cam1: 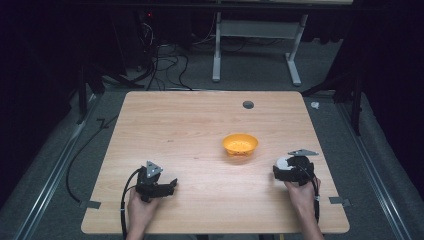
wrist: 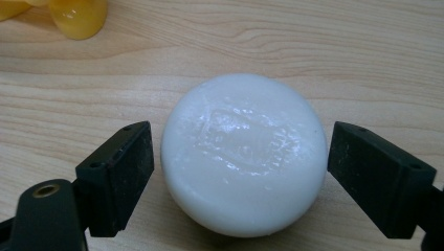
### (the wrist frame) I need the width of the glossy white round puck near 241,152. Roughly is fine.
0.06 m

